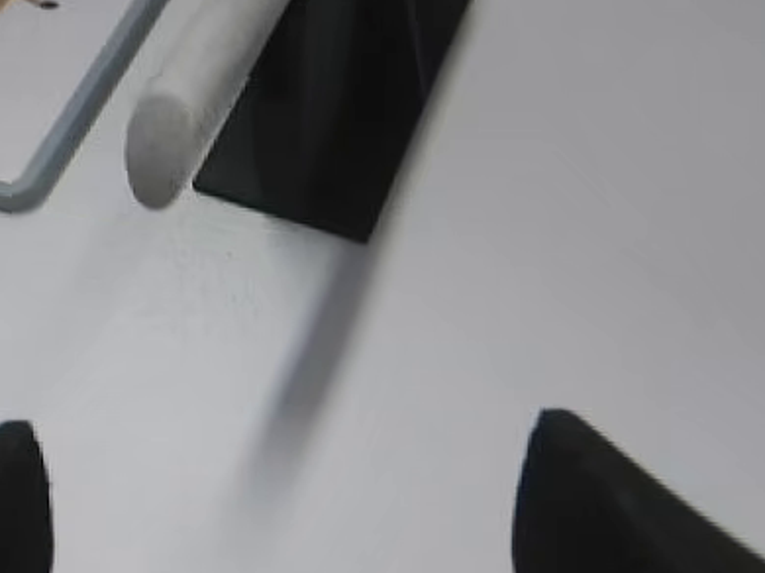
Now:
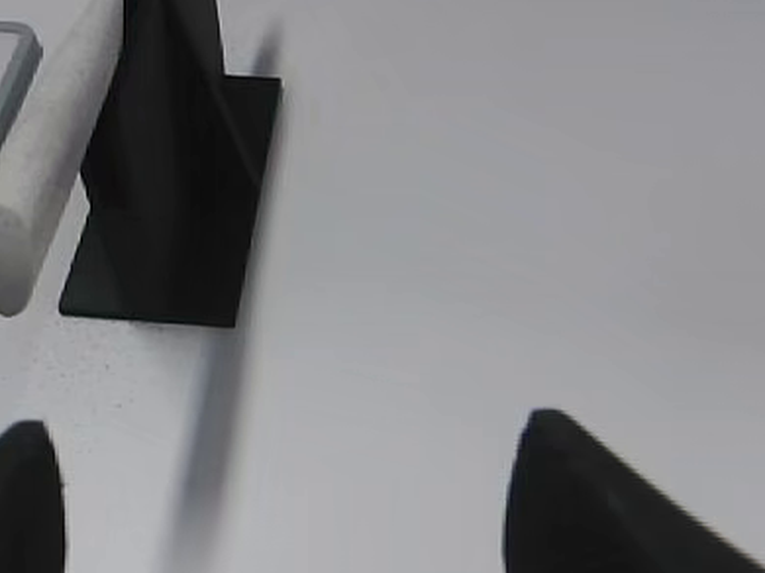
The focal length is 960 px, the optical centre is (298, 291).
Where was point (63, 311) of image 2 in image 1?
[198, 187]
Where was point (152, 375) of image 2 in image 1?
[272, 276]
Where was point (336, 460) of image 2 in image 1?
[441, 409]
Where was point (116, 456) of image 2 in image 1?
[221, 350]
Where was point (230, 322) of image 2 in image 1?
[363, 237]
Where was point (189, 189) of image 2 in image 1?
[351, 88]
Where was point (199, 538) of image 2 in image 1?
[287, 454]
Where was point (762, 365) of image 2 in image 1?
out of view
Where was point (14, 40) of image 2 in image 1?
out of view
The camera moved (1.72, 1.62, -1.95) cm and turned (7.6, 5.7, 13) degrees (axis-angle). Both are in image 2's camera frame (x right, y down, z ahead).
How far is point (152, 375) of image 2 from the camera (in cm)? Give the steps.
In image 1: (272, 276)
Lens distortion: small
Corrected for the turn = (272, 276) rotated by (-7.6, -5.7, -13) degrees = (188, 421)
Shift in y = 421 − 375 = 46 px
Pixels from centre = 421 − 291 = 130 px
Depth = (focal length × move down − pixels from centre × move ahead) ÷ shift = (960 × 1.62 − 130 × (-1.95)) ÷ 46 = (1555.2 − (-253.5)) ÷ 46 = 1808.7 ÷ 46 = 39.3 cm
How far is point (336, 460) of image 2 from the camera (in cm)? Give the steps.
In image 1: (441, 409)
Lens distortion: small
Corrected for the turn = (441, 409) rotated by (-7.6, -5.7, -13) degrees = (385, 513)
Shift in y = 513 − 460 = 53 px
Pixels from centre = 513 − 291 = 222 px
Depth = (focal length × move down − pixels from centre × move ahead) ÷ shift = (960 × 1.62 − 222 × (-1.95)) ÷ 53 = (1555.2 − (-432.9)) ÷ 53 = 1988.1 ÷ 53 = 37.5 cm
